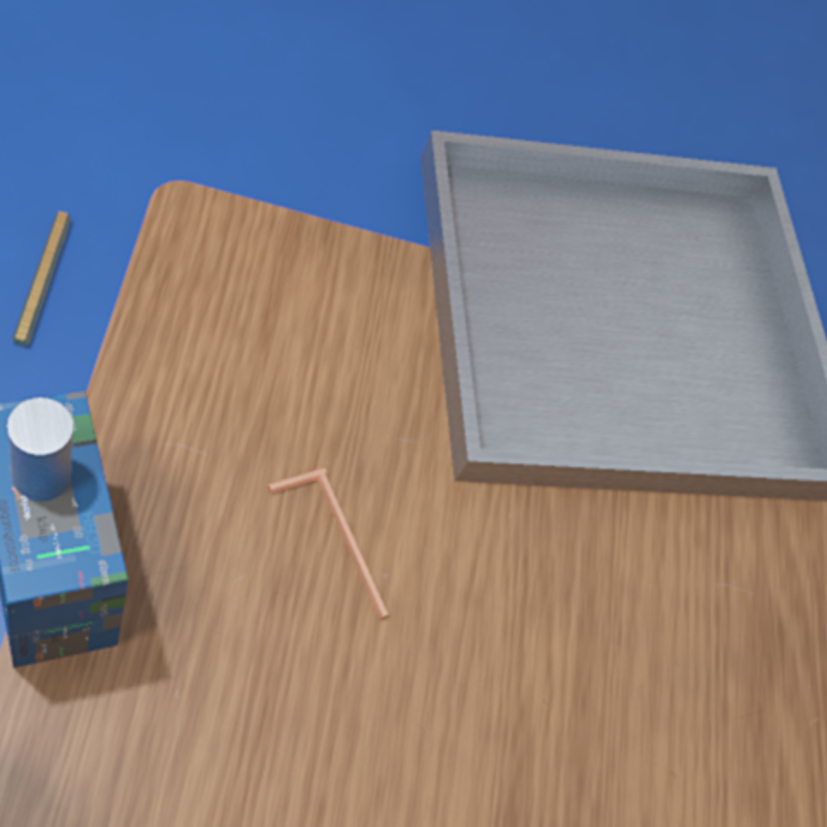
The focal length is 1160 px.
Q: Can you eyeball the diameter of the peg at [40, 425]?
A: Roughly 2.0 cm
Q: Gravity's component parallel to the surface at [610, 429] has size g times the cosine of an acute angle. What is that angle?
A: Roughly 90 degrees
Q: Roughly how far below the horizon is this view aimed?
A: Roughly 57 degrees
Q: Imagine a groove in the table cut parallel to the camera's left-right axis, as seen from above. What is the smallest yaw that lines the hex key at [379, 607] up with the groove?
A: Roughly 65 degrees
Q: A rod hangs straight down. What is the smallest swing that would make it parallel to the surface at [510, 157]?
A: Roughly 1 degree
